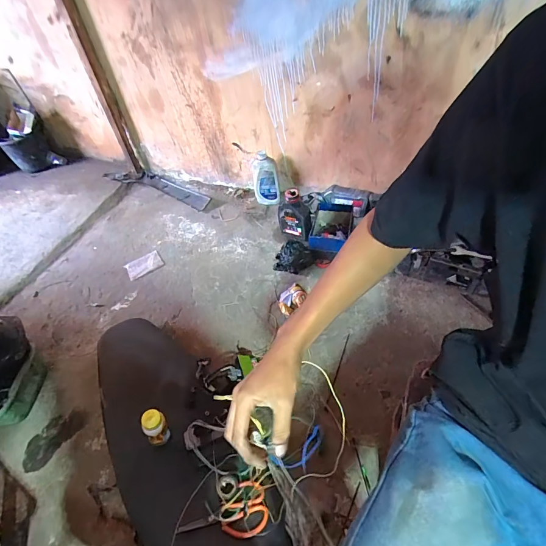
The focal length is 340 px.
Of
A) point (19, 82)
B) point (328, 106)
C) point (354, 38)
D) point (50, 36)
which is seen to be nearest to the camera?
point (354, 38)

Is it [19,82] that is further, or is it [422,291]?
[19,82]

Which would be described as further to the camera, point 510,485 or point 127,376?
point 127,376

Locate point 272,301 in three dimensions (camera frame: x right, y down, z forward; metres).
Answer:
(-0.001, 0.101, 1.189)

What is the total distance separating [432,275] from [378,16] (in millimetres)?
744

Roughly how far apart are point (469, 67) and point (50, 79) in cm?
183.6

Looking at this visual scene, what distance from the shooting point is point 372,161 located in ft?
4.026

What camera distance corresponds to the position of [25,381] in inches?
40.02

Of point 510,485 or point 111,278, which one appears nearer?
point 510,485

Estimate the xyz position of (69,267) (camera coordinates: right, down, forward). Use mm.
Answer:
(-865, -22, 1443)

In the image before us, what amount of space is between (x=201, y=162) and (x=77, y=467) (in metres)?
1.286

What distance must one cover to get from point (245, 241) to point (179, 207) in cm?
44.0

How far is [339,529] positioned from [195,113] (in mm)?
1489

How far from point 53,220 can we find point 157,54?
91.2cm

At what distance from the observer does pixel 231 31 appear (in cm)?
101.5

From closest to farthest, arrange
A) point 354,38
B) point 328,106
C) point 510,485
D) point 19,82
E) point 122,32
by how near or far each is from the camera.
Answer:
point 510,485, point 354,38, point 328,106, point 122,32, point 19,82

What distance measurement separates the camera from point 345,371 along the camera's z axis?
3.250 ft

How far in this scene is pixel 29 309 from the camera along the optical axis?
4.283ft

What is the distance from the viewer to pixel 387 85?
1.008 meters

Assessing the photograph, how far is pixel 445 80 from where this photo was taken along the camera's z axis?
3.039 ft

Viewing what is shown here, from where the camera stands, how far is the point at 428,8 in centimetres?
82.7

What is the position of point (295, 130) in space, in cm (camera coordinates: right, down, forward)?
(8.3, -53.1, 126.3)

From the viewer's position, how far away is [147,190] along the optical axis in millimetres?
1717
